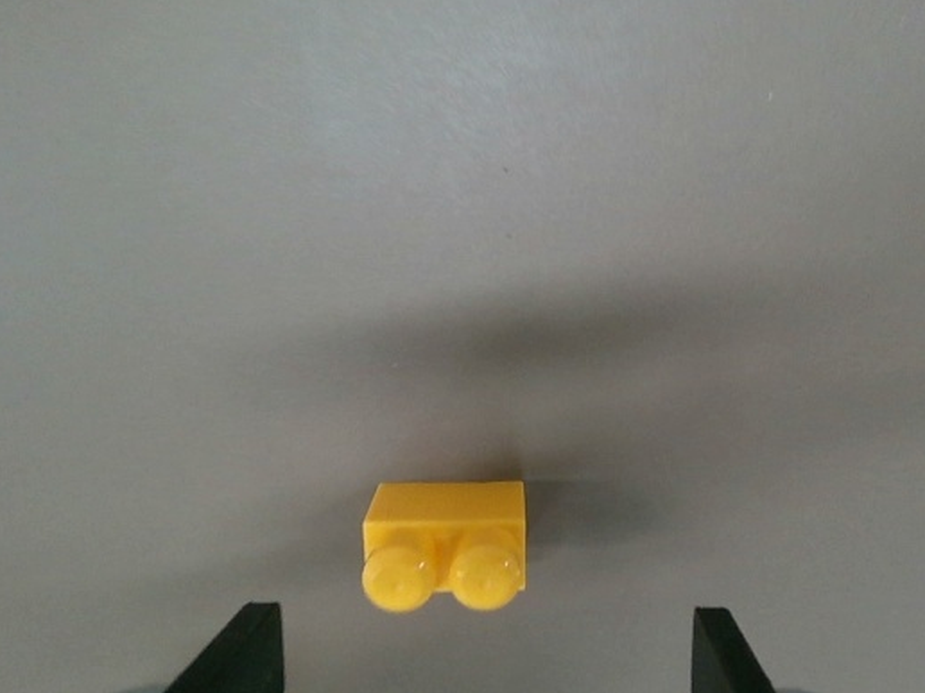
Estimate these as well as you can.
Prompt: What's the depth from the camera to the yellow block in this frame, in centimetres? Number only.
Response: 26.7

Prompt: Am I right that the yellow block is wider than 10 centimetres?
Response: nope

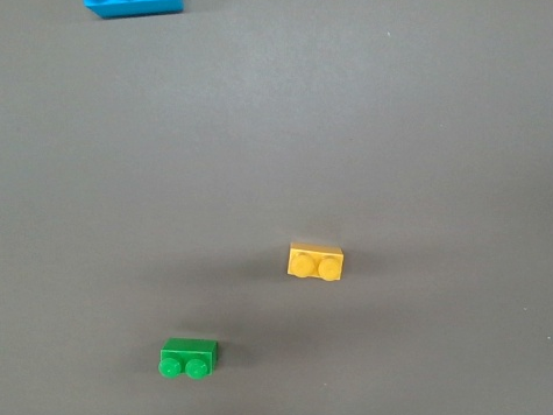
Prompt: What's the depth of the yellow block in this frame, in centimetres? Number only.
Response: 52.0

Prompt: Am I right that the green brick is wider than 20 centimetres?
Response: nope

